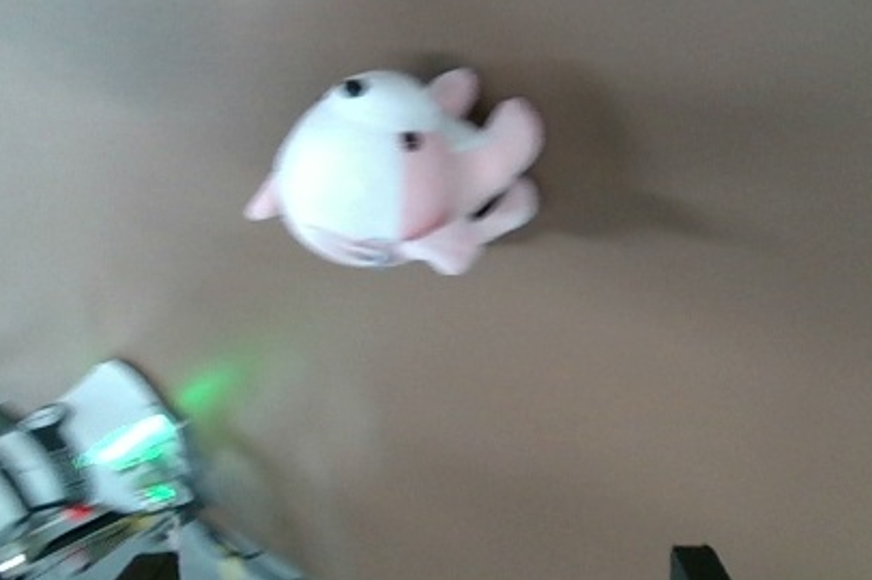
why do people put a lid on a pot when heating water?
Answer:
A lid traps heat and steam, so the water boils faster.
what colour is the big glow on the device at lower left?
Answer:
Bright green
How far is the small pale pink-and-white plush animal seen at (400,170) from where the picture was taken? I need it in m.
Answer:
0.453
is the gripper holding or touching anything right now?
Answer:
No, it isn't holding or touching anything.
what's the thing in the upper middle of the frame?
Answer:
A plush animal toy
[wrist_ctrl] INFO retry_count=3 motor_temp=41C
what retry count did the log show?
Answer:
The log showed a retry count of 3.
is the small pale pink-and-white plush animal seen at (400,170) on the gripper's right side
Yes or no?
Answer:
no
